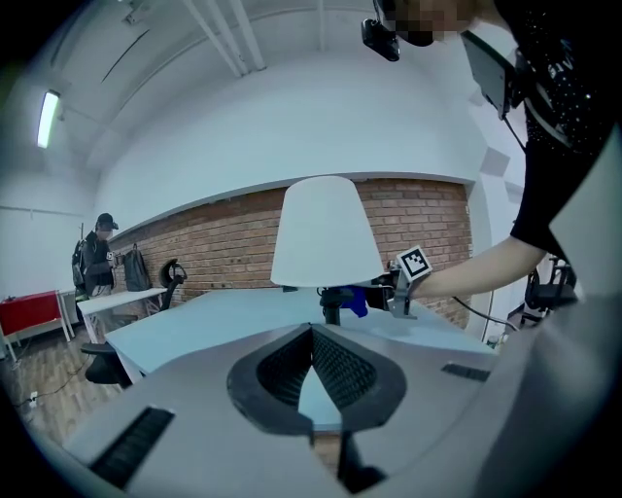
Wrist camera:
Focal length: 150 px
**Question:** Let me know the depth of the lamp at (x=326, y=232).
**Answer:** 8.4 inches

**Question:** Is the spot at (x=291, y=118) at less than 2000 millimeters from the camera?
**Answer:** yes

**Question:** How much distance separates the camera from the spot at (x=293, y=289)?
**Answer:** 34.1 inches

